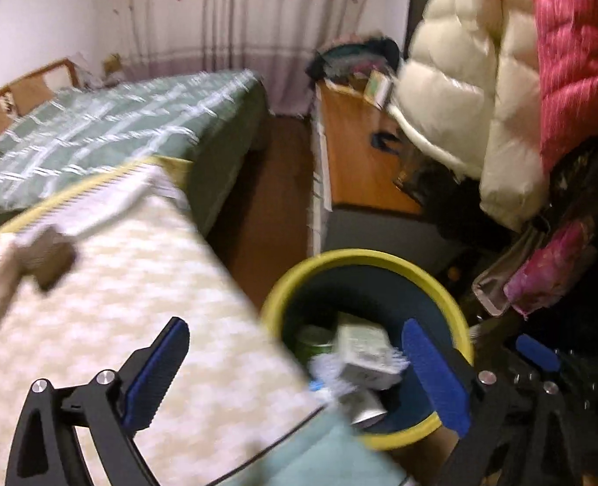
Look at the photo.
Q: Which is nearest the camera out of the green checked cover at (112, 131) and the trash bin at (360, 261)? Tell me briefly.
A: The trash bin is nearer.
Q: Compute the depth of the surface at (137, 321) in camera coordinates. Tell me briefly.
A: That's 7in.
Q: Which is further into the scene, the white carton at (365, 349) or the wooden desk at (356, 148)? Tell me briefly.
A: the wooden desk
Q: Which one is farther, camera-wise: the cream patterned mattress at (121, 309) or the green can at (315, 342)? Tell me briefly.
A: The green can is further away.
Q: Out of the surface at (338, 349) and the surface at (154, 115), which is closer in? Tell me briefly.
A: The surface at (338, 349), I think.
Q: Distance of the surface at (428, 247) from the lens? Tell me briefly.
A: That's 27in.
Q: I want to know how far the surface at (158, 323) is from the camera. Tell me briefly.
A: Depth: 7in.
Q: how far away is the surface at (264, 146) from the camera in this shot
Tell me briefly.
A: It's 85in away.
